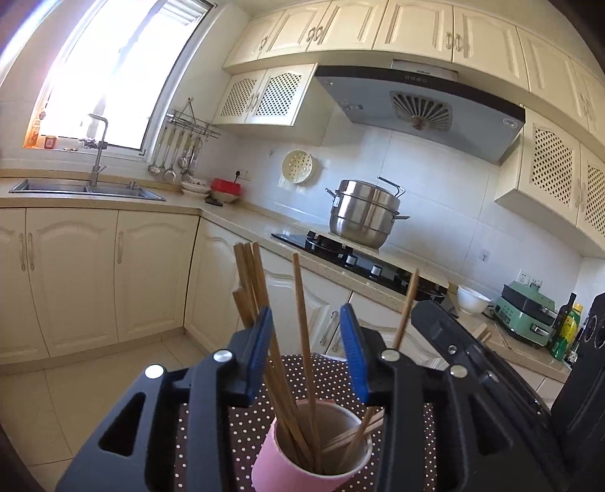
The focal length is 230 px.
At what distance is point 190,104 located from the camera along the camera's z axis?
1.188 metres

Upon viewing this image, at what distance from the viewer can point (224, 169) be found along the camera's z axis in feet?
5.462

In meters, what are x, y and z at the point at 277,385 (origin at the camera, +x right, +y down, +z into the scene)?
(-0.018, 0.088, 0.136)

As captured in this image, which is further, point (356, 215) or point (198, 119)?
point (198, 119)

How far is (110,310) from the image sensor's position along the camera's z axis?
2.464 feet

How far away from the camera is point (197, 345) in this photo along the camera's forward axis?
3.775ft

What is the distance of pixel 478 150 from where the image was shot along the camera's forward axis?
825mm

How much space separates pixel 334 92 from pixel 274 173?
74.3 cm

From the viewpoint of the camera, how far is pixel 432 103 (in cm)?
71.4

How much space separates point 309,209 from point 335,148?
414mm

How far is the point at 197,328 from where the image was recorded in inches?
44.50

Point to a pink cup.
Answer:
(270, 454)

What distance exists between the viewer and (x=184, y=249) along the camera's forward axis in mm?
1034

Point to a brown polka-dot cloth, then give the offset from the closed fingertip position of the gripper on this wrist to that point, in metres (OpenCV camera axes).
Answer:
(235,420), offset (-0.082, 0.163, 0.085)

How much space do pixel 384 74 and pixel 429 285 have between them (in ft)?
2.790

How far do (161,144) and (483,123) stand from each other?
5.636 ft

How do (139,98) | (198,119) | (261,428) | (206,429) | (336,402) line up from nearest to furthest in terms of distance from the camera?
(206,429), (261,428), (336,402), (139,98), (198,119)

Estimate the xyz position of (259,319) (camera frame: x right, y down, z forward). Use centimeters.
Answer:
(-2.1, 3.0, 10.2)

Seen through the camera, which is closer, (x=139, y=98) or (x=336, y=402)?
(x=336, y=402)
